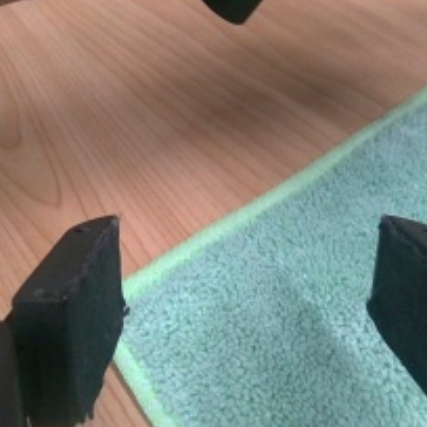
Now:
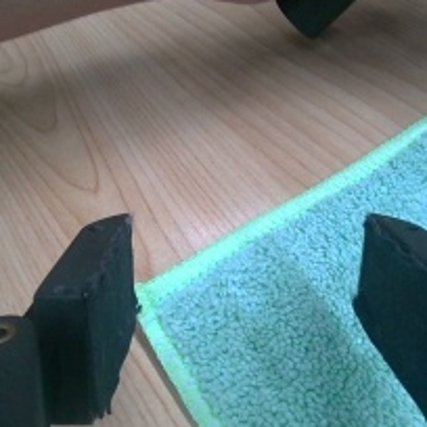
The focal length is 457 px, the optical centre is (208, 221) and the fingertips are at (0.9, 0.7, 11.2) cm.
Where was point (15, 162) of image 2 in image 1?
out of view
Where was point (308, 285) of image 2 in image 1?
[256, 288]
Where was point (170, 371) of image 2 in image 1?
[126, 374]
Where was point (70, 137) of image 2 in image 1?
[33, 152]
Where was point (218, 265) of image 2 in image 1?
[171, 273]
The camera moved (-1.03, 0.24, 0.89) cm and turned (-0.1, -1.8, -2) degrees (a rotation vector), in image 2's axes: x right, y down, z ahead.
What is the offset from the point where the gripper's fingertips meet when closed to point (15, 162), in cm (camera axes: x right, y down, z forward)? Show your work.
Match in image 1: out of view, so can't triangulate
Estimated depth ≈ 17.0 cm
Right of the camera = (x - centre x) * depth / focal length = (15 - 208) * 17.0 / 457 = -7.2 cm
Down from the camera = (y - centre y) * depth / focal length = (162 - 221) * 17.0 / 457 = -2.2 cm
From the fingertips = (right, down, depth) - fingertips = (-7.2, -2.2, 17.0) - (0.9, 0.7, 11.2) = (-8.1, -2.9, 5.8) cm
Between the fingers? no
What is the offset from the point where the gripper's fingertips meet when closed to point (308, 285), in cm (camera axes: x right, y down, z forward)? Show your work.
Match in image 1: (256, 288)
Lens distortion: small
Without the rotation = (256, 288) rotated by (0.1, 1.8, 2) degrees = (268, 289)
Shift in x = 268 - 308 = -40 px
Pixels from centre = 268 - 208 = 60 px
Depth = (focal length * move right - pixels from centre * move ahead) / shift = (457 * (-1.03) - 60 * 0.89) / (-40) = (-470.71 - 53.4) / (-40) = -524.11 / (-40) = 13.1 cm
Right of the camera = (x - centre x) * depth / focal length = (308 - 208) * 13.1 / 457 = 2.9 cm
Down from the camera = (y - centre y) * depth / focal length = (285 - 221) * 13.1 / 457 = 1.8 cm
From the fingertips = (right, down, depth) - fingertips = (2.9, 1.8, 13.1) - (0.9, 0.7, 11.2) = (2.0, 1.1, 1.9) cm
Between the fingers? maybe
